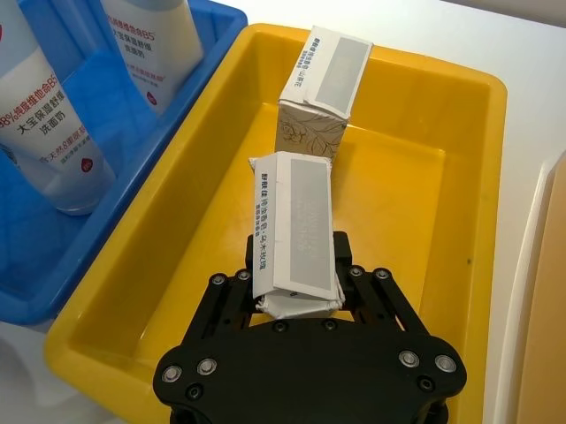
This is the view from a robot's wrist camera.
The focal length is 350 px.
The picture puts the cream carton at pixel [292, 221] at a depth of 14.4 cm.
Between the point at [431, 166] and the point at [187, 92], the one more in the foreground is the point at [187, 92].
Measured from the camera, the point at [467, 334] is 14.9 cm away.
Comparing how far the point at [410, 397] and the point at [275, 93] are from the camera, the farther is the point at [275, 93].
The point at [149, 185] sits 18.5 cm from the camera.
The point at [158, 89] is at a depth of 23.1 cm.
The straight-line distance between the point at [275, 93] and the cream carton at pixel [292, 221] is 17.0 cm.
